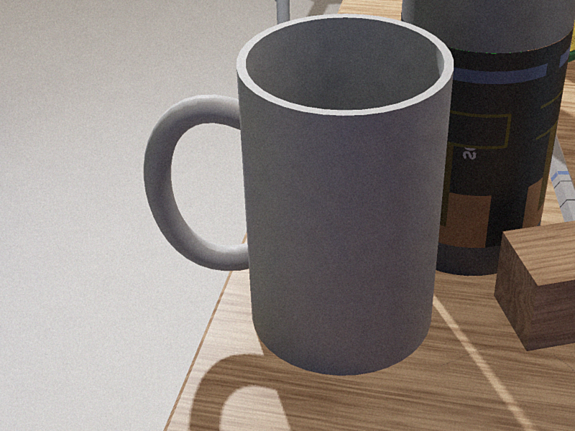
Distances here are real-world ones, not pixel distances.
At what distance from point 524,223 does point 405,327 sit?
0.076 metres

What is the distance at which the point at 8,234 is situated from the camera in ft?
5.469

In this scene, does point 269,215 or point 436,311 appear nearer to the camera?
point 269,215

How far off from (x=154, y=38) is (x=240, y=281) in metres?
1.948

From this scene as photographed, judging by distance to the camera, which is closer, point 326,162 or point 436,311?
point 326,162

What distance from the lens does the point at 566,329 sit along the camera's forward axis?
0.358m

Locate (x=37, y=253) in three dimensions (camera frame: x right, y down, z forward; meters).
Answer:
(-0.423, 0.065, 1.621)

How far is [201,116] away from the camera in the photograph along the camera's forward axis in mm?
326

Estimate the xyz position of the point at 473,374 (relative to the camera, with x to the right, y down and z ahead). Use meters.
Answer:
(0.068, 0.058, 0.352)

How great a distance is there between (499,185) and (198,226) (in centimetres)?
132.4

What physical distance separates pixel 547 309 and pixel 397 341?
0.056 meters

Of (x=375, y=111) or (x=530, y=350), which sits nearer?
(x=375, y=111)

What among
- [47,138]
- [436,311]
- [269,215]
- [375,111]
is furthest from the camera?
[47,138]

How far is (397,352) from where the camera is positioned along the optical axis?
1.161 feet

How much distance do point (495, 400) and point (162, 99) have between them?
1.755 m

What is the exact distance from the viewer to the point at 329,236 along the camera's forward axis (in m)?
0.315

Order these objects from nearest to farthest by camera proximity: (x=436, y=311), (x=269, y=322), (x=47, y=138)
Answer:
(x=269, y=322)
(x=436, y=311)
(x=47, y=138)

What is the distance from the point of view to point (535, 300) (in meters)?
0.346

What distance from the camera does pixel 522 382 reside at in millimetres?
348

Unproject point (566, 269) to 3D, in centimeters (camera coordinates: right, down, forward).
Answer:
(10.1, 2.0, 34.8)

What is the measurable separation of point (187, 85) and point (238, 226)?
0.526 m

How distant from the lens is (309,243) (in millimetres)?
319

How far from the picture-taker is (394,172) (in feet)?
0.995
